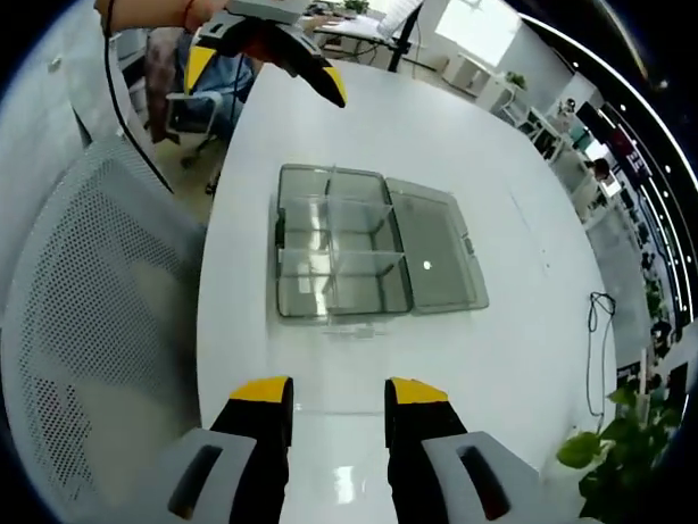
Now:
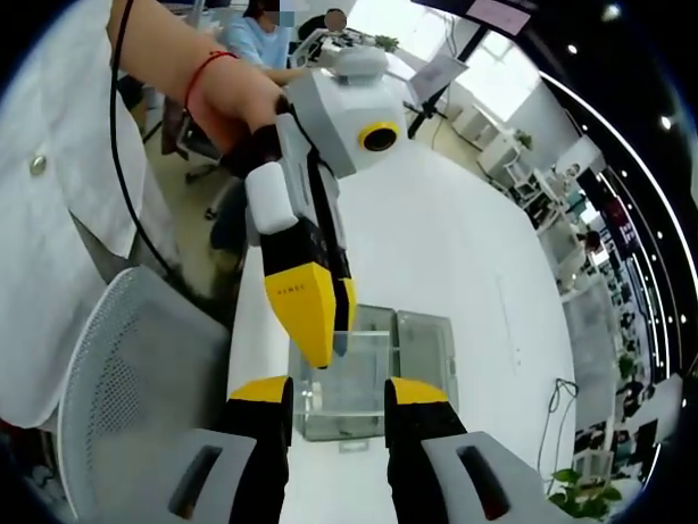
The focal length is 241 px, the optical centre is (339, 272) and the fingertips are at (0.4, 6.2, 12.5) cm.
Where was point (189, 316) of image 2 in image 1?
[160, 196]
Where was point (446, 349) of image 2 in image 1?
[456, 227]
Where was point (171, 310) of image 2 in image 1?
[141, 181]
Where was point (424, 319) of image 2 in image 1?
[423, 192]
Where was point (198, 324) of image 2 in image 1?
[169, 206]
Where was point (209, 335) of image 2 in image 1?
[183, 225]
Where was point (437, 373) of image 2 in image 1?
[450, 249]
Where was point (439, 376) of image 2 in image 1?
[453, 253]
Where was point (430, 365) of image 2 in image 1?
[439, 239]
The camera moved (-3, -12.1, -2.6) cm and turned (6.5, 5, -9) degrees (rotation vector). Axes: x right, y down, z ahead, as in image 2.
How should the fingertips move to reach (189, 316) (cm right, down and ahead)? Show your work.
Match in image 1: (160, 196)
Lens distortion: too large to triangulate
Depth by eye ≈ 18.4 cm
Right of the camera ≈ -13.5 cm
Down from the camera ≈ 3.9 cm
From the fingertips = (right, down, depth) - fingertips = (-13.5, 3.9, 18.4) - (0.4, 6.2, 12.5) = (-13.9, -2.3, 5.9) cm
Between the fingers? no
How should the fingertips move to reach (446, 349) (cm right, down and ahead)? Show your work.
Match in image 1: (456, 227)
Lens distortion: too large to triangulate
Depth by eye ≈ 32.8 cm
Right of the camera ≈ 16.2 cm
Down from the camera ≈ 11.7 cm
From the fingertips = (right, down, depth) - fingertips = (16.2, 11.7, 32.8) - (0.4, 6.2, 12.5) = (15.8, 5.5, 20.3) cm
Between the fingers? no
